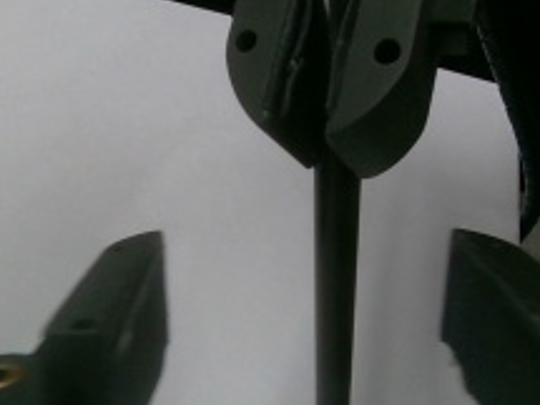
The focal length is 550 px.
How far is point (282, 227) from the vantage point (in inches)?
11.55

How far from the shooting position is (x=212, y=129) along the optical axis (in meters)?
0.358

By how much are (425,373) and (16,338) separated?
17.2cm

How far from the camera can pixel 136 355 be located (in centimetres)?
8.0

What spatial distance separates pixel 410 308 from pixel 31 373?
0.220 meters

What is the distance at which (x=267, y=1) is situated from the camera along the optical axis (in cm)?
7.6

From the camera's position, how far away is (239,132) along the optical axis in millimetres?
361

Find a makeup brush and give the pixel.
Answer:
[335, 313]

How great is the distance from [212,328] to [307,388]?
0.048 m

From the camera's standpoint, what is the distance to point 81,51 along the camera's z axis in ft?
1.369

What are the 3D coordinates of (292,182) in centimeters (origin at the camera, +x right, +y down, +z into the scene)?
(1.3, -1.2, 32.7)

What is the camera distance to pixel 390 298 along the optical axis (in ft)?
0.867

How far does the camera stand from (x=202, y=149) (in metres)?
0.339

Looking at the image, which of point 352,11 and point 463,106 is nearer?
point 352,11

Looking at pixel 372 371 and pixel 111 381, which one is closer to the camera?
pixel 111 381

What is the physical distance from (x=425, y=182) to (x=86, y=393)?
305mm

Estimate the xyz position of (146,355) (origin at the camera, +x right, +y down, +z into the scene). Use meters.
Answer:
(-0.020, 0.025, 0.086)

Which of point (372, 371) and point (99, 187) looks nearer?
point (372, 371)
